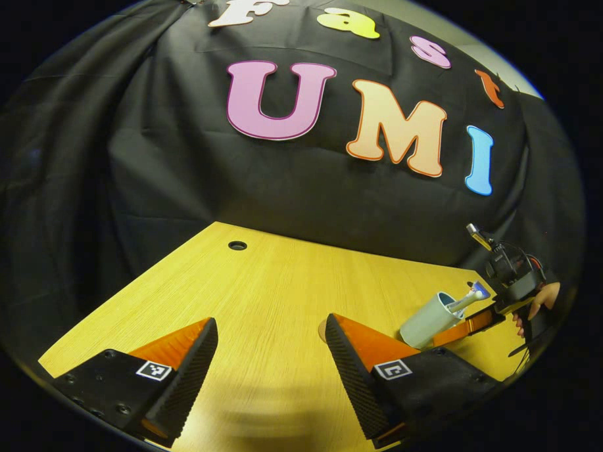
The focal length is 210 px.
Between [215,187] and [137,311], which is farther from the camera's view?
[215,187]

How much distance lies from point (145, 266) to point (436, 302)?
0.973 meters

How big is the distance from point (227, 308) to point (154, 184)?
1.804ft

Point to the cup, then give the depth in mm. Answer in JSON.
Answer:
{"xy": [426, 323], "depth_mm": 284}

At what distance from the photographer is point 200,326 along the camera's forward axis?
0.376 ft

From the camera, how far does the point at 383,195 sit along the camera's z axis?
0.640 m

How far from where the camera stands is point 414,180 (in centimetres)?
61.2

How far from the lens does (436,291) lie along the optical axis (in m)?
0.537

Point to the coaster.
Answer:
[321, 329]

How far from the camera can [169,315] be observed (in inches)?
10.69

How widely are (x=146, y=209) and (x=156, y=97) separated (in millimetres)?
471

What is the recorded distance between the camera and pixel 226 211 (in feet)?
2.207

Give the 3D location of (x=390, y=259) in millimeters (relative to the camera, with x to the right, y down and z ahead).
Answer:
(329, 134, 712)

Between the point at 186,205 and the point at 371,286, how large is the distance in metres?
0.642

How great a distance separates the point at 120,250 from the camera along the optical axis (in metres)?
0.611

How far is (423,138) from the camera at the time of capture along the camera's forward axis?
1.825ft

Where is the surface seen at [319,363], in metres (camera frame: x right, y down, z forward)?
(0.036, 0.240, 0.260)

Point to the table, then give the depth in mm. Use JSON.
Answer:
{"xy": [260, 292], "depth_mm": 411}

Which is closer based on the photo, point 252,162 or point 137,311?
point 137,311
